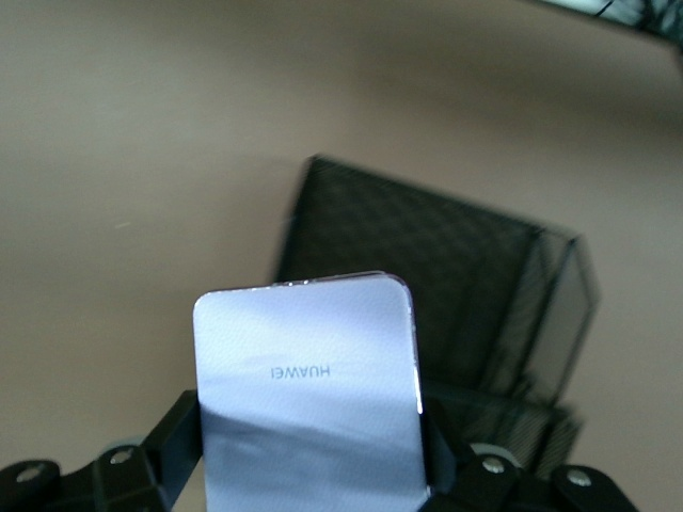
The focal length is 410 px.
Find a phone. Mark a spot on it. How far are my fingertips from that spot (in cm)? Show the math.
Where the fingertips would meet: pixel (316, 407), depth ≈ 16.4 cm
Phone: pixel (310, 383), depth ≈ 14.4 cm
Ahead = object depth - fingertip depth = 14.4 - 16.4 = -2.0 cm
Right of the fingertips ≈ -0.1 cm
Down from the fingertips ≈ -1.6 cm
Distance = √(ahead² + right² + down²) = √((-2.0)² + (-0.1)² + (-1.6)²) = 2.6 cm
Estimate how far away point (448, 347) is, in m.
0.443
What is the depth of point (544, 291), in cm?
42.8
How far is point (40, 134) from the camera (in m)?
0.387
